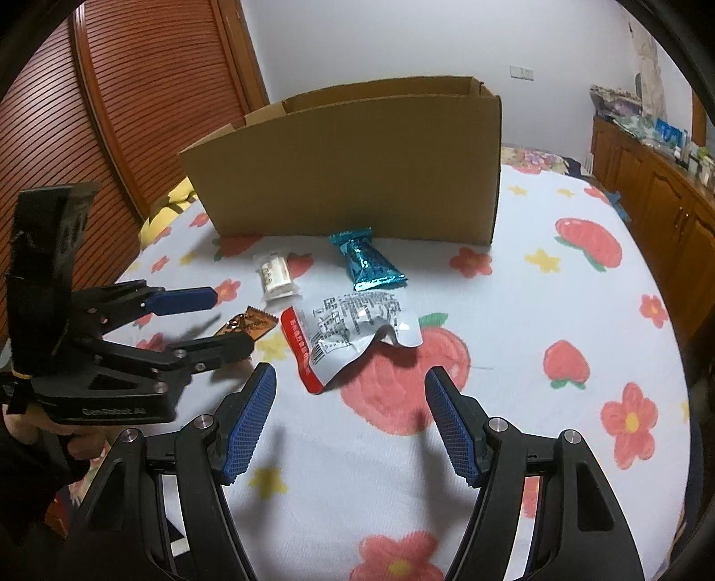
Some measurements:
Q1. What depth would a depth sensor at the camera report for the point at (570,240)? No need to be exact.
A1. 0.19 metres

Q2. What depth would a depth sensor at the camera report for the point at (153,347)? No need to be exact.
A2. 0.21 metres

Q3. What depth would a depth sensor at the camera report for the point at (501,231)? No need to be exact.
A3. 0.22 metres

Q4. What depth would a depth sensor at the camera report for the point at (285,340)? No need to be exact.
A4. 0.19 metres

Q5. What depth would a depth sensor at the camera report for the point at (149,304)? No need to be exact.
A5. 0.17 metres

Q6. What depth would a depth sensor at the camera report for the point at (282,292)? No need to be exact.
A6. 0.21 metres

Q7. How far off is the point at (359,457) from whoever took this picture? No need to be exact.
A7. 0.13 metres

